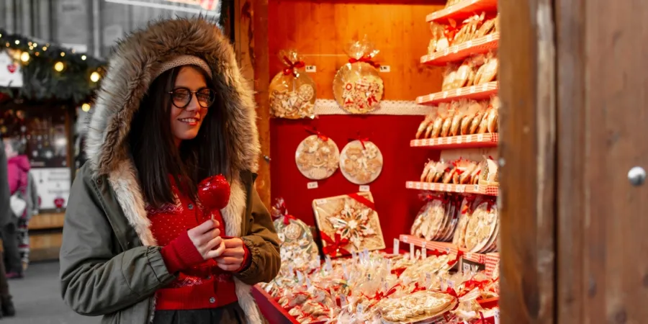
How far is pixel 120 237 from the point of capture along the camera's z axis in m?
1.67

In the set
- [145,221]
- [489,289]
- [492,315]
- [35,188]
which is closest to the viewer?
[145,221]

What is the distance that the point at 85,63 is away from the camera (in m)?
8.38

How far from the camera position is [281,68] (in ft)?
14.6

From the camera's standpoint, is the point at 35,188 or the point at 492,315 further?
the point at 35,188

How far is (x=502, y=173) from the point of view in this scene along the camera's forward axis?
3.42 ft

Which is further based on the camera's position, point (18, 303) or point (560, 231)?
point (18, 303)

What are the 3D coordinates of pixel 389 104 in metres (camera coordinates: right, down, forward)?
(0.53, -0.47, 4.69)

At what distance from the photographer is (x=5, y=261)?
759 cm

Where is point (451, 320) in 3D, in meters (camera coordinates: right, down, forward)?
(0.55, 0.68, 2.46)

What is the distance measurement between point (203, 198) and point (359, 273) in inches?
68.9

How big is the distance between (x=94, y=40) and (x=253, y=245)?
799 cm

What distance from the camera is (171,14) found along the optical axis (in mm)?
2170

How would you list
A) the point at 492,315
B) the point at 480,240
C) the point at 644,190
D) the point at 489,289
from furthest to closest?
the point at 480,240 → the point at 489,289 → the point at 492,315 → the point at 644,190

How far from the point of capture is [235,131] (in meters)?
2.04

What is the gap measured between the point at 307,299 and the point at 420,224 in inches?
58.4

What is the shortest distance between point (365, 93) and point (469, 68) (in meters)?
1.08

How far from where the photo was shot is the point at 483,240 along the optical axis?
342cm

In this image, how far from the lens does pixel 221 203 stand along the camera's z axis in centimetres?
172

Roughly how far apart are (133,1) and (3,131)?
3.51m

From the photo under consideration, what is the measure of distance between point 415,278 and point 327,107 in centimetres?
182

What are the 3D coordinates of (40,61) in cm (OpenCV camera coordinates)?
(-416, -147, 841)

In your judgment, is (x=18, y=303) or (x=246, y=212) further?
(x=18, y=303)
